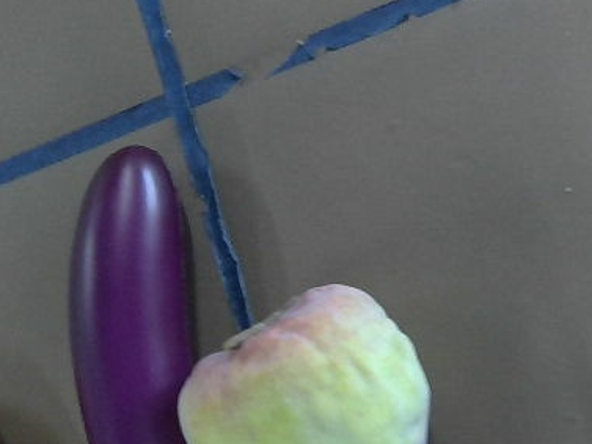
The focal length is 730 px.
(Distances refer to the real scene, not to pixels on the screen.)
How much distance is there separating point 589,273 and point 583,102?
0.206 ft

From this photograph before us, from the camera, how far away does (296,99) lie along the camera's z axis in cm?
29.3

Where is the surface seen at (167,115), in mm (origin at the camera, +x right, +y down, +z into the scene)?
(-52, -44, 309)

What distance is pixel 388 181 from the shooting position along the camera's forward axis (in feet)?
0.912

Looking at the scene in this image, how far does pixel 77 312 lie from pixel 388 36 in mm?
157

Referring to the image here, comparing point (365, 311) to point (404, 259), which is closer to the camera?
point (365, 311)

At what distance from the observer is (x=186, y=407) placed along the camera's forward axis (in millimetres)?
232

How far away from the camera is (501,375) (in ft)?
0.848

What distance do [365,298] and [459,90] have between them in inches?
3.57

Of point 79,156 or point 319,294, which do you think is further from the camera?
point 79,156

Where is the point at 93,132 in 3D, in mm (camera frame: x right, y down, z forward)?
(-84, -37, 319)

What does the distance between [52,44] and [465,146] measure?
0.184 m

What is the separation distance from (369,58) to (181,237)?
101 millimetres

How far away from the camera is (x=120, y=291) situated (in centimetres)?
27.0

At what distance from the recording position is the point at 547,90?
0.263m

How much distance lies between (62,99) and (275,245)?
115 mm

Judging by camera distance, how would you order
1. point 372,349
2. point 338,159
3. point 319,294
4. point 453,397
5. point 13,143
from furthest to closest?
1. point 13,143
2. point 338,159
3. point 453,397
4. point 319,294
5. point 372,349

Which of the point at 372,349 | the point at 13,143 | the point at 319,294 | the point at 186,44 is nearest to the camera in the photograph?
the point at 372,349

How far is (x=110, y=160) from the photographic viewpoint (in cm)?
28.4

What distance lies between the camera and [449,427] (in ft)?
0.861

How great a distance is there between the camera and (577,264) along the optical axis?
254 millimetres

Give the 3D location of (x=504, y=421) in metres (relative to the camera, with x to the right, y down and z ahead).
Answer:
(0.076, 0.073, 0.256)

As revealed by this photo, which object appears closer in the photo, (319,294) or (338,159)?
(319,294)
